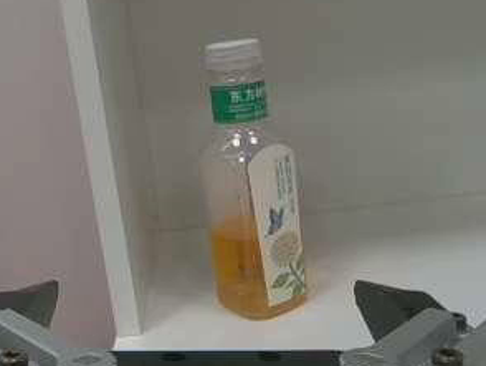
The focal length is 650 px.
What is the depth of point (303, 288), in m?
0.49
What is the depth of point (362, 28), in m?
0.67
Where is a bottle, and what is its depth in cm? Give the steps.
Pixel: (247, 168)
Edge pixels: (233, 42), (267, 316)
Apparent size = √((267 - 233)² + (316 - 42)²) = 276 px
Actual size ≈ 20.2 cm
Depth = focal length × actual size / apparent size = 650 × 20.2 / 276 = 47.6 cm
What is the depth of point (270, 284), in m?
0.47
